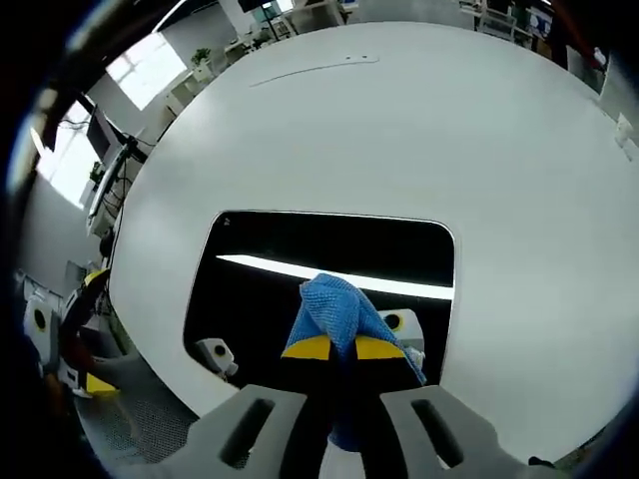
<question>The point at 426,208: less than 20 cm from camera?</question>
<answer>Yes.</answer>
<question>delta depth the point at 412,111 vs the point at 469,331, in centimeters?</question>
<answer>The point at 412,111 sits 9.3 cm further back.</answer>
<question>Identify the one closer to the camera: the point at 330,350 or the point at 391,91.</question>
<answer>The point at 330,350 is closer to the camera.</answer>
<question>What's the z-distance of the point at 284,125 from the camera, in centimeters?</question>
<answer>Close to 25.1 cm.</answer>
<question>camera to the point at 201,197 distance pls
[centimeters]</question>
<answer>Approximately 24.2 cm.</answer>
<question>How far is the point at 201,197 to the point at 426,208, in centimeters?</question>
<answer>roughly 26.9 cm</answer>
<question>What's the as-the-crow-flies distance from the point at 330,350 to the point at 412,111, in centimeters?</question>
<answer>25.9 cm</answer>
